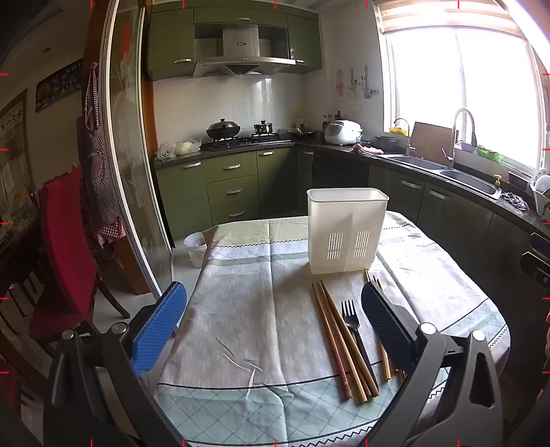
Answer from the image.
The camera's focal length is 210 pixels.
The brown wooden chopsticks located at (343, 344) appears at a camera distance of 260 millimetres.
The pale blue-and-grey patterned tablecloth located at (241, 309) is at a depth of 340 millimetres.
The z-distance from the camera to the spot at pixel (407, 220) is 582 millimetres.
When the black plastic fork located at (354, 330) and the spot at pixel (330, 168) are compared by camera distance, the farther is the spot at pixel (330, 168).
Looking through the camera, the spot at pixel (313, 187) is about 1799 millimetres away.
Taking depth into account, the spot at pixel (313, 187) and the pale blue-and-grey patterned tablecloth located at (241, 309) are 1587 millimetres apart.
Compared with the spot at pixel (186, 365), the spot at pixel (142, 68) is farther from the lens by 935 millimetres.
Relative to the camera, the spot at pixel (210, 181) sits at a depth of 1701 millimetres.
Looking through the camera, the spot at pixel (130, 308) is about 1149 millimetres away.
